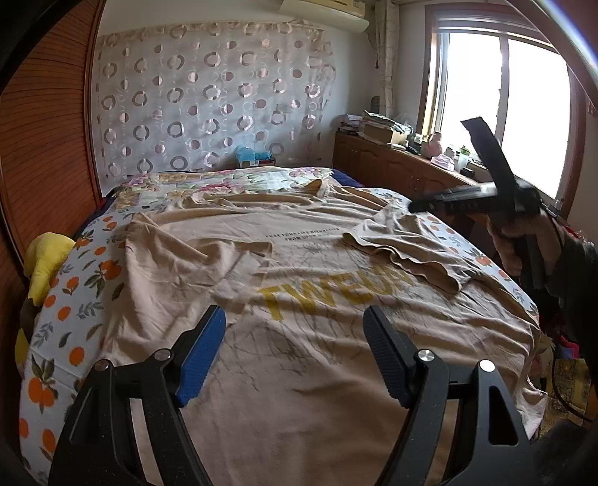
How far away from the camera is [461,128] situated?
1.214 metres

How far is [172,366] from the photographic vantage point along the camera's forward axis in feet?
0.221

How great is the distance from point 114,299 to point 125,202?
0.903 m

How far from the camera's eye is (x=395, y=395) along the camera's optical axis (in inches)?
2.59

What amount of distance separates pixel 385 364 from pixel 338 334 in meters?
0.093

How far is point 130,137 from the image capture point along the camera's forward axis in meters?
1.326

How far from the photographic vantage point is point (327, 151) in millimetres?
2046

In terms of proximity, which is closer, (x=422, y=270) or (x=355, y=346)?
(x=355, y=346)

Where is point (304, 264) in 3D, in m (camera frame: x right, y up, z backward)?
(0.012, -0.013, -0.241)

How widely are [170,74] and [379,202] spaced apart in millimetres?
1835

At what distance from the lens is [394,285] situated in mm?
224

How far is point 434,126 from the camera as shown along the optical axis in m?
1.438

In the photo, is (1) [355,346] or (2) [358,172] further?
(2) [358,172]

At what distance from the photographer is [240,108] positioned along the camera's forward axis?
158.7 cm

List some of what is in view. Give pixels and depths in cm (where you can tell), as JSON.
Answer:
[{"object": "folded-in sleeve", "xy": [404, 251], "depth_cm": 27.4}, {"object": "wooden cabinet", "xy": [392, 168], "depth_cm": 146.9}, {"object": "bed", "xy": [75, 299]}, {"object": "wooden wall", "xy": [49, 150]}, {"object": "beige shirt", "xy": [299, 262], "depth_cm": 24.4}, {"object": "beige T-shirt", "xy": [299, 337], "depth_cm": 16.5}]

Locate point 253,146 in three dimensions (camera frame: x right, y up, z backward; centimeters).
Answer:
(-33.2, 89.6, -181.7)

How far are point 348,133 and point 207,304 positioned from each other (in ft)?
6.806

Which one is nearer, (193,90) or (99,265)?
(99,265)
